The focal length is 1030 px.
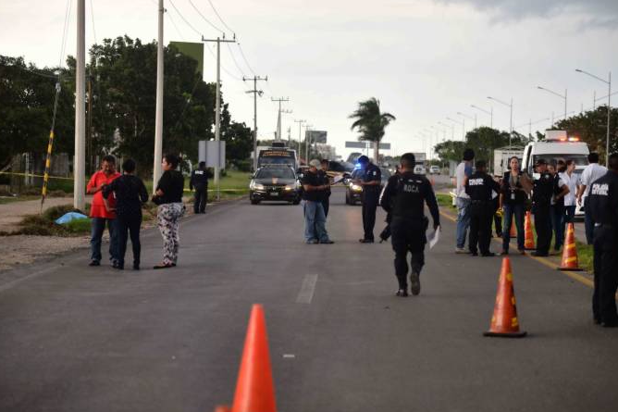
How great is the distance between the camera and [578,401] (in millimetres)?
7120

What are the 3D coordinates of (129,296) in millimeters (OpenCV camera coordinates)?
(-2201, 1115, 12697)

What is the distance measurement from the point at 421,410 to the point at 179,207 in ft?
34.2

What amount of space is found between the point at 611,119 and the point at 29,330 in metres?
73.0

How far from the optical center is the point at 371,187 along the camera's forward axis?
22.5 meters

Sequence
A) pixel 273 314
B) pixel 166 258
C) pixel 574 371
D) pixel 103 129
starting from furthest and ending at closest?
1. pixel 103 129
2. pixel 166 258
3. pixel 273 314
4. pixel 574 371

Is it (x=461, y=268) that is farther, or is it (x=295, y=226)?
(x=295, y=226)

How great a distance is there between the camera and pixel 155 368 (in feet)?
26.7

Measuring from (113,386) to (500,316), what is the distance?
400cm

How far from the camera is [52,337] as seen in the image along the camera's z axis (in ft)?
31.5

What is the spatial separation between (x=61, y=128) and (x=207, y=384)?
160 ft

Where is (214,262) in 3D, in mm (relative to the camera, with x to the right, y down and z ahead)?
(-1598, 951, 17397)

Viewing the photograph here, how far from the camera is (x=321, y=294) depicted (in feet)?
42.5

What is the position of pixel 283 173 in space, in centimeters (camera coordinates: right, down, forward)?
(-108, -137, 4382)

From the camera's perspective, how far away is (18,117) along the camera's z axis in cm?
4968

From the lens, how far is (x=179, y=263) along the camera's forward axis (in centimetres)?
1728

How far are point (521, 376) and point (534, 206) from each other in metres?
11.8

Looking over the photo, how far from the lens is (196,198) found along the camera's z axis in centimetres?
3487

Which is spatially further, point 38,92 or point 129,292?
point 38,92

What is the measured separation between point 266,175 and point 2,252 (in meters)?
25.1

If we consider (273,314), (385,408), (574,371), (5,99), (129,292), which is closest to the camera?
(385,408)

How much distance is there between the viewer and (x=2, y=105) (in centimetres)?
5031

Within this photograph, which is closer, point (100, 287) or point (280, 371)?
point (280, 371)
